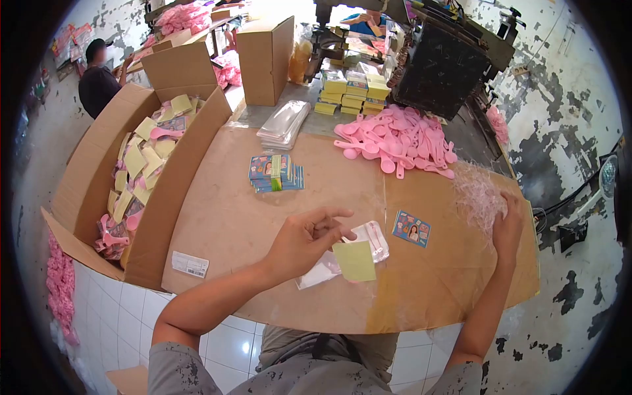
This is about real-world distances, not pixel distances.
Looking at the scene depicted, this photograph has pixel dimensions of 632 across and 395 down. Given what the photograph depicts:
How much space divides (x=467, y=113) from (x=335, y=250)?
0.94 m

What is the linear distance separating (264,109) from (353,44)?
0.85 metres

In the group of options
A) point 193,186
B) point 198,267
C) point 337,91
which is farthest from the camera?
point 337,91

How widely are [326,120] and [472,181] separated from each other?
504mm

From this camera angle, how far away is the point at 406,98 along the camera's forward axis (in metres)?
0.47

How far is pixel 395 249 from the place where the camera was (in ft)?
1.30

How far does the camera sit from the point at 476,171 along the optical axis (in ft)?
1.77

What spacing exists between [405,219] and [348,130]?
0.28m

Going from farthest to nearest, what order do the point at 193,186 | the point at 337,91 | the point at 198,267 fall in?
1. the point at 337,91
2. the point at 193,186
3. the point at 198,267

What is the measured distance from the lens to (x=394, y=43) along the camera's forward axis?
1.517ft

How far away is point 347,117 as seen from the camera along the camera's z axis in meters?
0.58

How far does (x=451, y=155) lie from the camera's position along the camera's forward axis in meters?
0.54

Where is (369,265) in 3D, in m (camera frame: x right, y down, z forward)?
(0.076, 0.111, 0.305)

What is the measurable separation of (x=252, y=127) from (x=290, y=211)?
276 millimetres

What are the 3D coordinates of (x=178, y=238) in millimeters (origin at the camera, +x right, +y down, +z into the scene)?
(-313, 94, 357)

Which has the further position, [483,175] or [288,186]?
[483,175]

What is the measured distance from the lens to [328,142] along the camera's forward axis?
1.685ft

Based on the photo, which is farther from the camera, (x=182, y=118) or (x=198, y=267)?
(x=182, y=118)

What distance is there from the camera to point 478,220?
1.459 feet

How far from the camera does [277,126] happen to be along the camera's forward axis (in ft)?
1.62

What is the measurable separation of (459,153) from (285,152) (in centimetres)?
57.3

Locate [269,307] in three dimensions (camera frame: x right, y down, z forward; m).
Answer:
(-0.095, 0.205, 0.324)

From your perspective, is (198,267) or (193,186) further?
(193,186)
